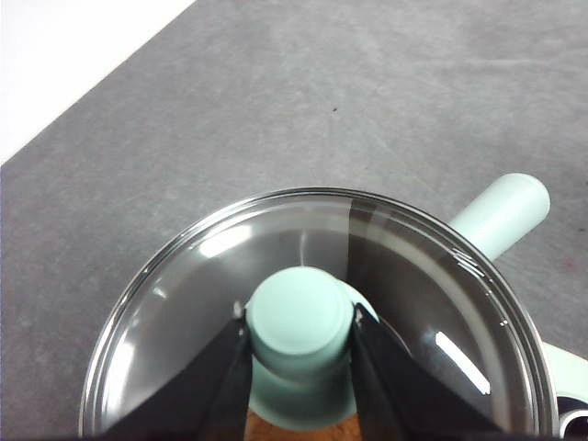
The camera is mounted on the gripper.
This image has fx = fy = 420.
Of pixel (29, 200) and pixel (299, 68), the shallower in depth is pixel (29, 200).
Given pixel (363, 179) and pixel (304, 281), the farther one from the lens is pixel (363, 179).
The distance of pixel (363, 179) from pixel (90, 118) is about 12.3 inches.
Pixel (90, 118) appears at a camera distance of 18.3 inches.
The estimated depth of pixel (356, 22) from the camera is 20.9 inches.
